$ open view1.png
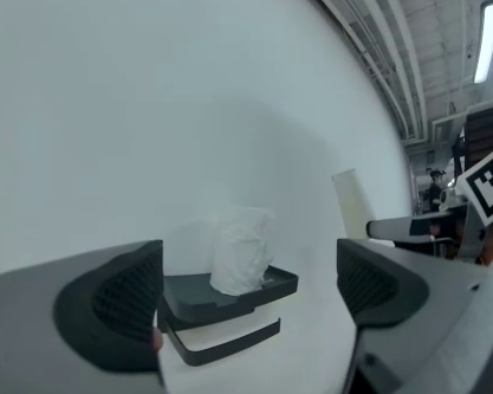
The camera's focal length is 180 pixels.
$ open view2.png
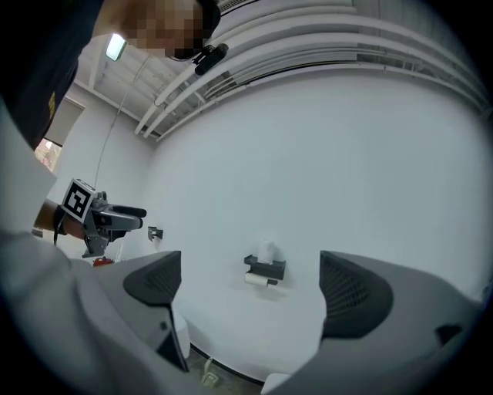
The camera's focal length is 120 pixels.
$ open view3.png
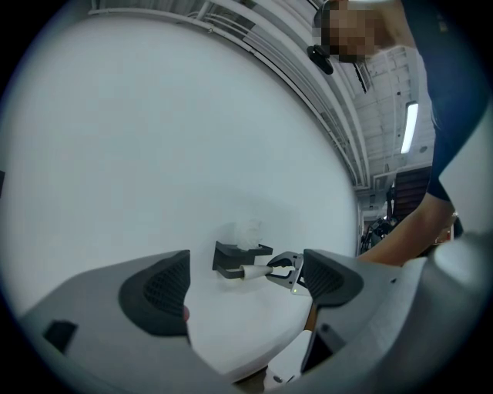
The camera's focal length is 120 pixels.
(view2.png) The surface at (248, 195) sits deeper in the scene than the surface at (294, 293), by 0.226 meters.
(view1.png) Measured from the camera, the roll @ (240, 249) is 0.210 meters away.
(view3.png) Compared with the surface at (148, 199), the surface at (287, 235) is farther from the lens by 0.283 meters.
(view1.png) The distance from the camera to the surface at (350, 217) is 0.236 meters.
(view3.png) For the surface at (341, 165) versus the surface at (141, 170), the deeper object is the surface at (341, 165).
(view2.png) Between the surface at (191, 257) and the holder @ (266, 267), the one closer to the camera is the holder @ (266, 267).
